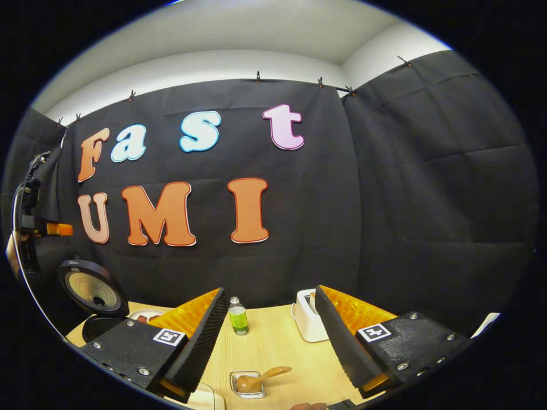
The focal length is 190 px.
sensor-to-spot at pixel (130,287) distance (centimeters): 63.1
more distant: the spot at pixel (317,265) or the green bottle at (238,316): spot at pixel (317,265)
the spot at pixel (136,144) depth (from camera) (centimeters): 63.8
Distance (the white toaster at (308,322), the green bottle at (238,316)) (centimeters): 22.8
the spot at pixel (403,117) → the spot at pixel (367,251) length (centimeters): 72.6
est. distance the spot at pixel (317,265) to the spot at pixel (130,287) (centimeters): 97.7
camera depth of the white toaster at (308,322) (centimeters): 42.6
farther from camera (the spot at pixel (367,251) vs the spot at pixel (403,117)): spot at pixel (367,251)
